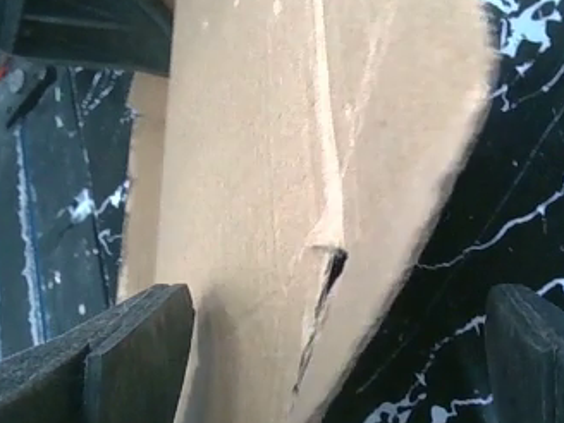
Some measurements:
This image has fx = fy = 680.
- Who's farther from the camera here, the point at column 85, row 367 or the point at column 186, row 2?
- Looks like the point at column 186, row 2.
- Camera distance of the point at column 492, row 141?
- Its depth is about 24.5 centimeters.
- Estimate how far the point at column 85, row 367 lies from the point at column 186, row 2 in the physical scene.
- Straight line: 15.2 centimeters.
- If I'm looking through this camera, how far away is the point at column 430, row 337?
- 24.7 centimeters.
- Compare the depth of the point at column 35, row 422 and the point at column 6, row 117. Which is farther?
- The point at column 6, row 117 is farther.
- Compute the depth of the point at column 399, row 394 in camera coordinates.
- It's roughly 25.1 centimeters from the lens.
